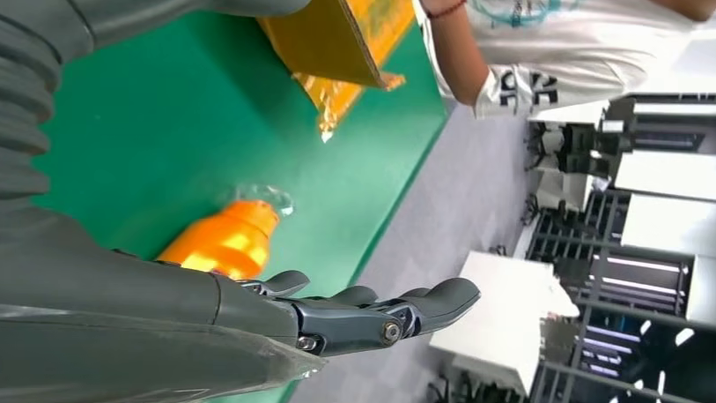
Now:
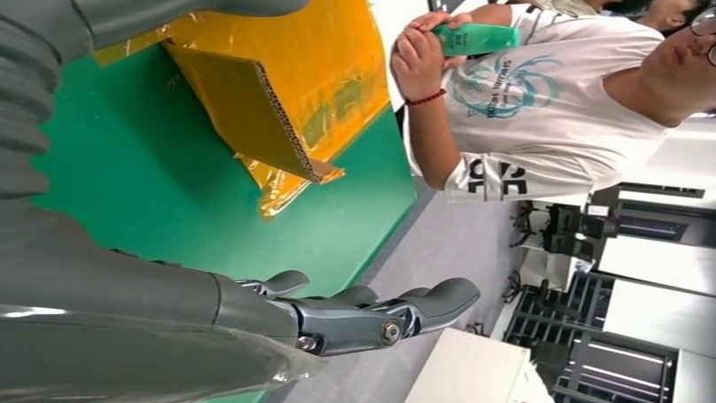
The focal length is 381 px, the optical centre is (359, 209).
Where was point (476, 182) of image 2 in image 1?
[508, 95]
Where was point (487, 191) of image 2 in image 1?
[518, 104]
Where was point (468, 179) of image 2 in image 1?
[500, 92]
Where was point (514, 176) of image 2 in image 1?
[545, 86]
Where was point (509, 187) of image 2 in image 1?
[540, 98]
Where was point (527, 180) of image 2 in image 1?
[558, 89]
